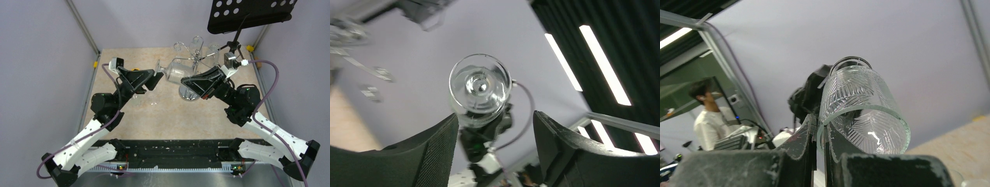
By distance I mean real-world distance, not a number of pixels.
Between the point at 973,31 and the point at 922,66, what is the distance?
0.232m

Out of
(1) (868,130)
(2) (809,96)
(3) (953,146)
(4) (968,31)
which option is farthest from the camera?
(4) (968,31)

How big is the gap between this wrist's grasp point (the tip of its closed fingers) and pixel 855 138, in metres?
0.039

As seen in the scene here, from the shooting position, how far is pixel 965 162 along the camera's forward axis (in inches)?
22.75

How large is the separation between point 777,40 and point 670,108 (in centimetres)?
396.3

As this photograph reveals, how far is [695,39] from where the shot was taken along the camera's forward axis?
2.951 metres

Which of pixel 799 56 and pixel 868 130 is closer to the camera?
pixel 868 130

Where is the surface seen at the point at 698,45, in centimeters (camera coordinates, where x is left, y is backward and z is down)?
(235.3, -309.3, -91.4)

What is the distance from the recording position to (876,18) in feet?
2.298

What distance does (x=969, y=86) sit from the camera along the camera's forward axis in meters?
0.765

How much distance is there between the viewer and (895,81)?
76.3 centimetres

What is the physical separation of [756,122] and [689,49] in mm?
3348

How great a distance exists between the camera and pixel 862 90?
0.127m

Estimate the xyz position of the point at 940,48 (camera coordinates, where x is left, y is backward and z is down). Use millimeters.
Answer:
(-505, -726, -203)

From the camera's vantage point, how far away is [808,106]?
0.962 ft

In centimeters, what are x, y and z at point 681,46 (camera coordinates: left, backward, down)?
(257.9, -298.5, -86.2)

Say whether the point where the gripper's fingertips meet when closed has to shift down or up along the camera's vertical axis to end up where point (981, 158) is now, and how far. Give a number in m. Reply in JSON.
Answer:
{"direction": "down", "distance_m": 0.196}

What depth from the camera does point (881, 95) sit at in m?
0.125

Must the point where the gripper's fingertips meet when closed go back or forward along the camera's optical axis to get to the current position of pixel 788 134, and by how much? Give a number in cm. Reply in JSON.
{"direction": "forward", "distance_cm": 37.5}

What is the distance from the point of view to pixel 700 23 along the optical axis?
0.693 metres

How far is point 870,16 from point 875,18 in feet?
0.065

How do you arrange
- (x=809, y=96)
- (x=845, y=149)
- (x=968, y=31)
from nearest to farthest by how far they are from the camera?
(x=845, y=149) → (x=809, y=96) → (x=968, y=31)

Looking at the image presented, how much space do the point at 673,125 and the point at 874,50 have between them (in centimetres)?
396.0

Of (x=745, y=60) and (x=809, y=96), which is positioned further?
(x=745, y=60)

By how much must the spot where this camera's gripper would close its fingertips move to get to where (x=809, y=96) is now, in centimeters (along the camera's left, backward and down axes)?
(2.2, -12.5, -1.8)

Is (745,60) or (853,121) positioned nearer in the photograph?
(853,121)

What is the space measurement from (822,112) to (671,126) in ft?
13.717
